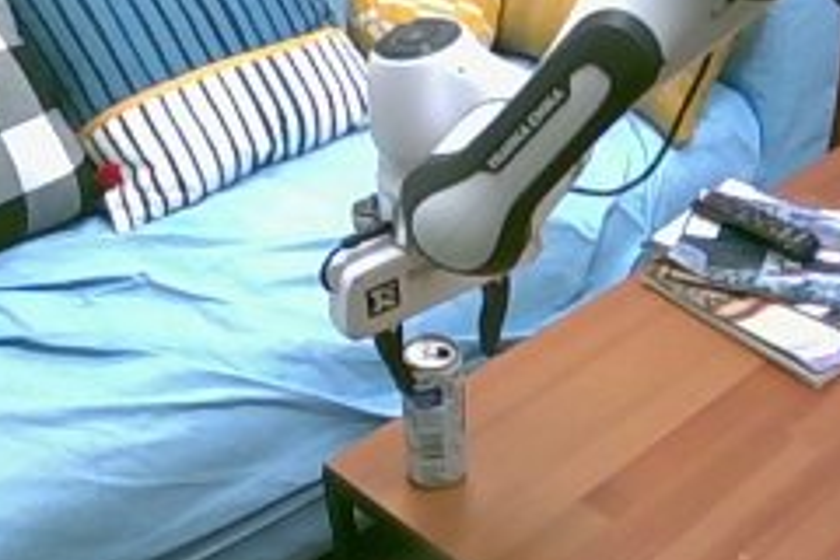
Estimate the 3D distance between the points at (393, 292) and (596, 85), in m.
0.336
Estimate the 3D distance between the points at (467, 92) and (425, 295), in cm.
20.9
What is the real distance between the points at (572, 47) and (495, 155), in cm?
9.8
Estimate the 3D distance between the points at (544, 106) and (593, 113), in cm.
3.3
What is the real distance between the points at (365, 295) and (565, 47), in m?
0.335
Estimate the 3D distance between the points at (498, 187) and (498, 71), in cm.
12.8
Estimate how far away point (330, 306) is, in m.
1.155
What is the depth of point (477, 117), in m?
1.025
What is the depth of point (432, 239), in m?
0.990
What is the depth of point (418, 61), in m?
1.024
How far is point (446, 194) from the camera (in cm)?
96.9
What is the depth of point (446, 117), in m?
1.053
